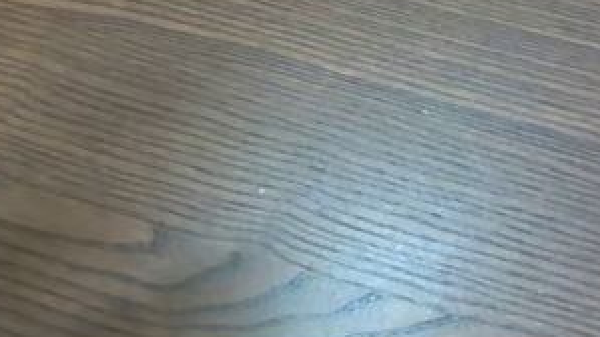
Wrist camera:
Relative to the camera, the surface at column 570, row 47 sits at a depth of 0.324 m.
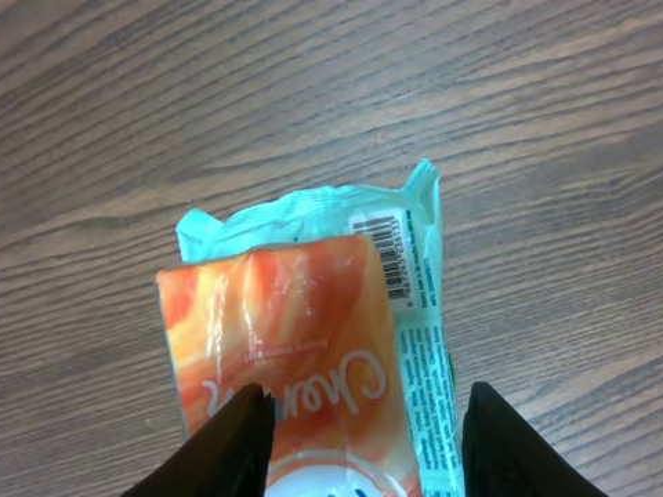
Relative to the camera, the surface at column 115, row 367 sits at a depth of 0.246 m.
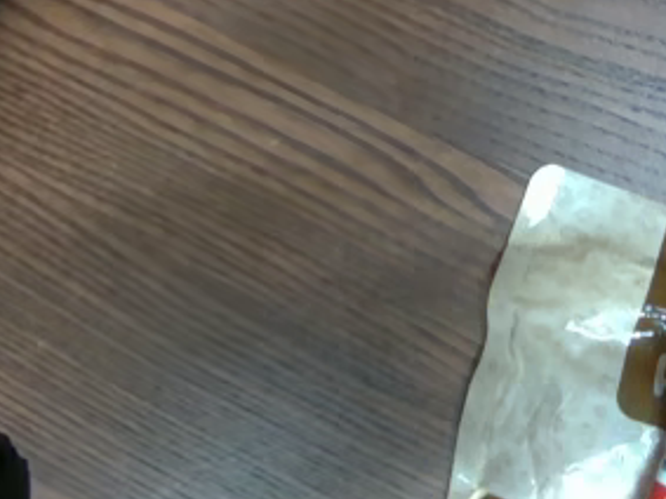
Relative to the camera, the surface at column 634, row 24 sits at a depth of 0.221 m.
